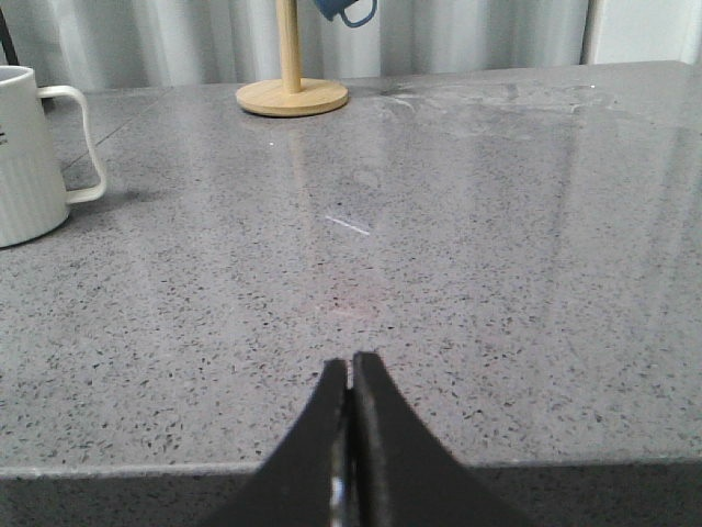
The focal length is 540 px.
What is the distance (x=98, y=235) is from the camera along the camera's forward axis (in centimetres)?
34.8

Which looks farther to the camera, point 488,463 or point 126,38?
point 126,38

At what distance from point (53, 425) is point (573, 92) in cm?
59.6

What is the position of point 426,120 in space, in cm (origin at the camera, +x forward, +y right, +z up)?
(54.2, 7.9, 13.1)

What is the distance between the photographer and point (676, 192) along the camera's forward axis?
36.7 centimetres

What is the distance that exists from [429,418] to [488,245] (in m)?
0.141

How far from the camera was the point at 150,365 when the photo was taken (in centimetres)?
23.6

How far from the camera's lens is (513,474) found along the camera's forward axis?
0.185m

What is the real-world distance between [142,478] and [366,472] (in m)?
0.137

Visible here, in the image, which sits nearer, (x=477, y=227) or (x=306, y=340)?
(x=306, y=340)

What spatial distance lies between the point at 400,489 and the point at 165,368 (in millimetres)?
188

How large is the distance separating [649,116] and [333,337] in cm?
43.2

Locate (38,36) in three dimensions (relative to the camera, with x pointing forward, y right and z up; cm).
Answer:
(71.3, -40.4, 28.0)

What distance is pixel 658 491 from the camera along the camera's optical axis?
7.32 inches

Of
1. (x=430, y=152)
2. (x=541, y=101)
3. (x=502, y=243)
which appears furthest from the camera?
(x=541, y=101)

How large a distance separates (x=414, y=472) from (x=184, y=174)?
0.405 metres

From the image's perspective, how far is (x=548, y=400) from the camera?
0.208 meters

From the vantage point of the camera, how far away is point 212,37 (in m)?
0.735

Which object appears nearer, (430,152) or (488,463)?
(488,463)

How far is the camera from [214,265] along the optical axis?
30.8 centimetres

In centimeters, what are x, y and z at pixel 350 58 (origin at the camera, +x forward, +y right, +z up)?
(75.2, 0.4, 26.6)

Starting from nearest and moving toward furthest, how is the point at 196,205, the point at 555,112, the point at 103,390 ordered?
the point at 103,390, the point at 196,205, the point at 555,112

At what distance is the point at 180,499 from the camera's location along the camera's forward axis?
19.0 centimetres
